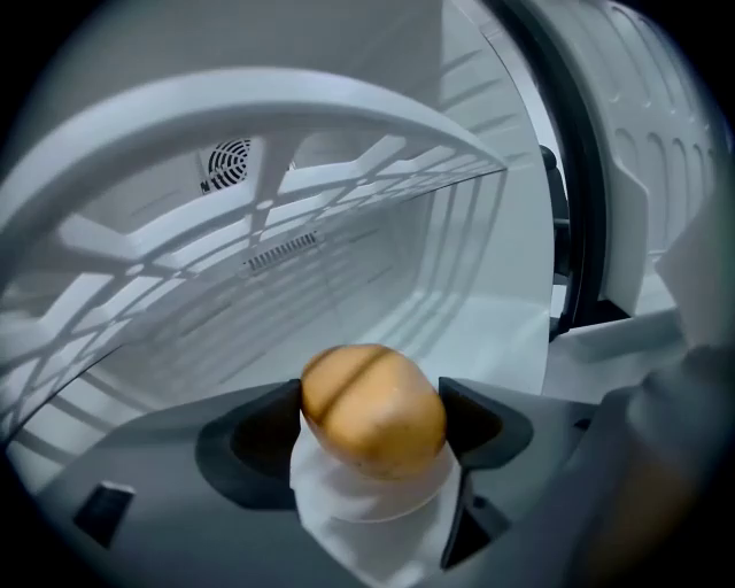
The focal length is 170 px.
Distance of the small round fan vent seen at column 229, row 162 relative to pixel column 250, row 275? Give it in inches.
4.4 inches
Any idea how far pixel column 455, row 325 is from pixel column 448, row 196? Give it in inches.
6.3 inches
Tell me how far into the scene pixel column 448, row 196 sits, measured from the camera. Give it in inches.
7.3 inches
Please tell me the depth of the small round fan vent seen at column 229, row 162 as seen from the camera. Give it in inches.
4.4 inches
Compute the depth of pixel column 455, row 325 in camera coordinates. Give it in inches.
7.9 inches
